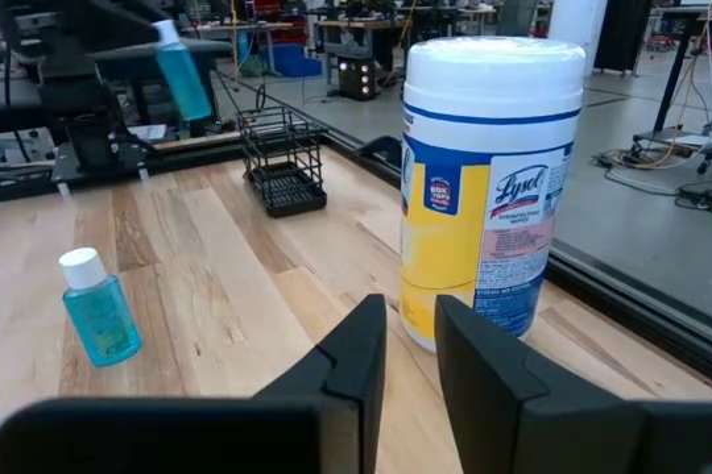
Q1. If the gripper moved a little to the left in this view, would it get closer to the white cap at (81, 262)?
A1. yes

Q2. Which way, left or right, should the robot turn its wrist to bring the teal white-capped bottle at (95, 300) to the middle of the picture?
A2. left

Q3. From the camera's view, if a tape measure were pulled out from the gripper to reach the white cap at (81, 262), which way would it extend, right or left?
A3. left

